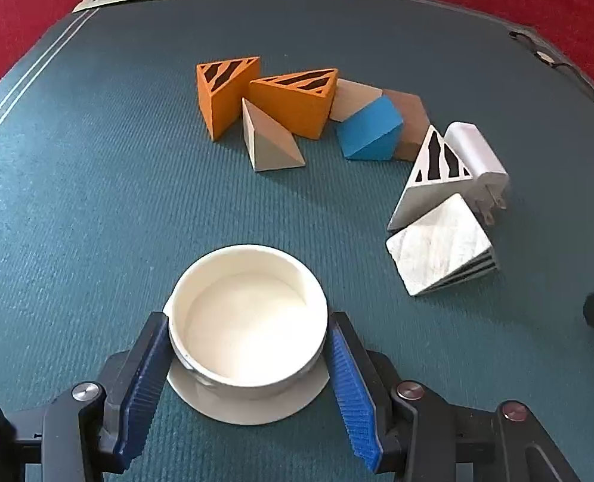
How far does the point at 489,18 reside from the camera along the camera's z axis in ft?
1.582

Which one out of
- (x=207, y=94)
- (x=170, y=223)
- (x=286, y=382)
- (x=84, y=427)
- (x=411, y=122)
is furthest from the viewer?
(x=411, y=122)

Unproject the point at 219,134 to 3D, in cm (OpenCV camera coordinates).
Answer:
(-4.4, -6.1, 20.1)

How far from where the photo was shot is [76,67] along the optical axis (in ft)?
0.823

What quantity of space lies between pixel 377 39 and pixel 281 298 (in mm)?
312

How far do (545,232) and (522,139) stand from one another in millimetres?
99

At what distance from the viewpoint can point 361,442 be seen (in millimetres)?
77

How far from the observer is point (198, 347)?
0.114m

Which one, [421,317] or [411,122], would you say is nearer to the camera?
[421,317]

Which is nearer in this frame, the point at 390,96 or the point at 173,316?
the point at 173,316

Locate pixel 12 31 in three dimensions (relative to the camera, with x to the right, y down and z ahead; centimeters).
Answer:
(-50.1, -37.9, 43.1)

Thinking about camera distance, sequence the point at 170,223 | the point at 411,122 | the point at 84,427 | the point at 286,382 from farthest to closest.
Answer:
the point at 411,122 → the point at 170,223 → the point at 286,382 → the point at 84,427

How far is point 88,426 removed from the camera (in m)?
0.063

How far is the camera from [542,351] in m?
0.140

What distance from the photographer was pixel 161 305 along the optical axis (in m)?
0.137

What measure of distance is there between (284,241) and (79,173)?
0.120 meters

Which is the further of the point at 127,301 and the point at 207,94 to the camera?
the point at 207,94

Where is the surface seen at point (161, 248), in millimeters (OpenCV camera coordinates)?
(-59, 3, 154)

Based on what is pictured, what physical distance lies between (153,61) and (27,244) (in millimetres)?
190

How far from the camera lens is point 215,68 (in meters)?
0.196

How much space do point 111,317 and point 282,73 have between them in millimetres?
212

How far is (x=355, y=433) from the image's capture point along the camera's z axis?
0.083 metres

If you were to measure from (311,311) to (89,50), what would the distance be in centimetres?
31.9
